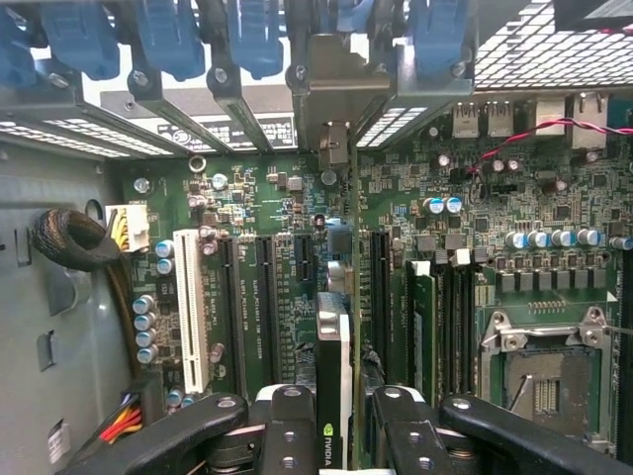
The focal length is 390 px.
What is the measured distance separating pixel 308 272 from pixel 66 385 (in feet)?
0.395

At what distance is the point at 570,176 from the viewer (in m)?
0.213

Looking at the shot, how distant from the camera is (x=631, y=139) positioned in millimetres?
212

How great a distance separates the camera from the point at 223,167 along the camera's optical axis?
0.683ft

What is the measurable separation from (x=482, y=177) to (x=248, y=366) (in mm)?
165

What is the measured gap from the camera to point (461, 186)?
8.33 inches

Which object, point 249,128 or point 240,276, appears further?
point 240,276

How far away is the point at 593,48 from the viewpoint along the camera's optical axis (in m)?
0.128

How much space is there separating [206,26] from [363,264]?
147mm

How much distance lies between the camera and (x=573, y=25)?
0.081 metres

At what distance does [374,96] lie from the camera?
0.352 feet

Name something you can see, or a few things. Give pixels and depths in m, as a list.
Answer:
- motherboard (287,208): 0.211 m
- gpu (334,376): 0.131 m

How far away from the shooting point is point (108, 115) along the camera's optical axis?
0.113 meters

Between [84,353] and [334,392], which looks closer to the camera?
[334,392]

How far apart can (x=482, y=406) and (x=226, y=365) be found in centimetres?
15.2

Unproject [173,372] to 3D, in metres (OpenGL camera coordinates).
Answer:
(-0.079, -0.072, -0.215)

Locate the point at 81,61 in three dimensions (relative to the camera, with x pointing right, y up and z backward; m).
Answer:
(-0.054, 0.042, -0.089)

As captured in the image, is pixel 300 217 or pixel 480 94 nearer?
pixel 480 94
